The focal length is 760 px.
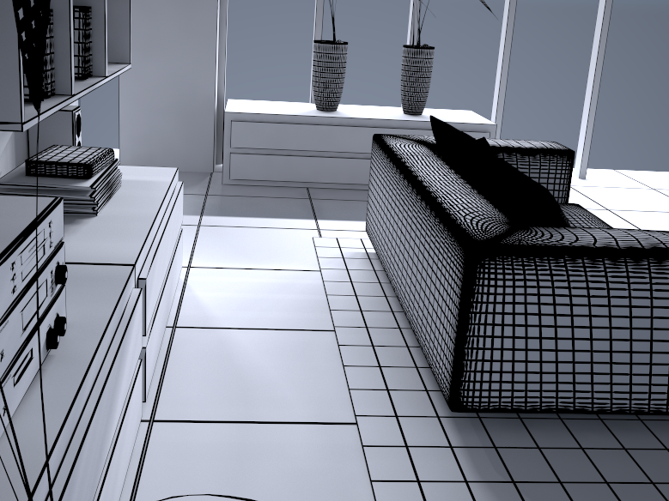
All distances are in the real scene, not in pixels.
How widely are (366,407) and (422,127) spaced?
272 cm

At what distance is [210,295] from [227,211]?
3.90 ft

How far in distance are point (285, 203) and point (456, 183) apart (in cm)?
180

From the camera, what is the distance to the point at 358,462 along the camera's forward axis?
1.97 metres

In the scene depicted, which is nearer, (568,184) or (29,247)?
(29,247)

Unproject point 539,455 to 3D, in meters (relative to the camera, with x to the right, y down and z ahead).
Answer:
(0.54, 0.54, 2.06)

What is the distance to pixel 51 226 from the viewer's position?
1.40 meters

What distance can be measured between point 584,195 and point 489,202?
9.27 ft

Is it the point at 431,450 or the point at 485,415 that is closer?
the point at 431,450

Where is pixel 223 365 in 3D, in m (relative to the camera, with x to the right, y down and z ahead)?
(-0.35, 0.36, 2.41)

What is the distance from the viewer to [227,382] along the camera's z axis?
2311mm

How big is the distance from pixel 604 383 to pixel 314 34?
3438mm

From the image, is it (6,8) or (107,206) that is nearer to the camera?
(6,8)

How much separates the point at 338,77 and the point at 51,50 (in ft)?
8.66

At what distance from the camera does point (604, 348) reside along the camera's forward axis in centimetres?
208

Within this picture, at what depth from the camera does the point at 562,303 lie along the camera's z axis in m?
2.03

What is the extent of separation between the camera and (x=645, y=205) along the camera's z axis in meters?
4.80

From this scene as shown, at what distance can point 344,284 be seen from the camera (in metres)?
3.14

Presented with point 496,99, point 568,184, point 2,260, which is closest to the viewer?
point 2,260

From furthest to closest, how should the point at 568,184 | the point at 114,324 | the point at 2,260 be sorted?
1. the point at 568,184
2. the point at 114,324
3. the point at 2,260

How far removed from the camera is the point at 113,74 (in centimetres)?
295

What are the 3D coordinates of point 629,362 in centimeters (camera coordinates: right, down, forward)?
(80, 30, 210)

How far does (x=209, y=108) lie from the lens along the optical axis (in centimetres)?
475
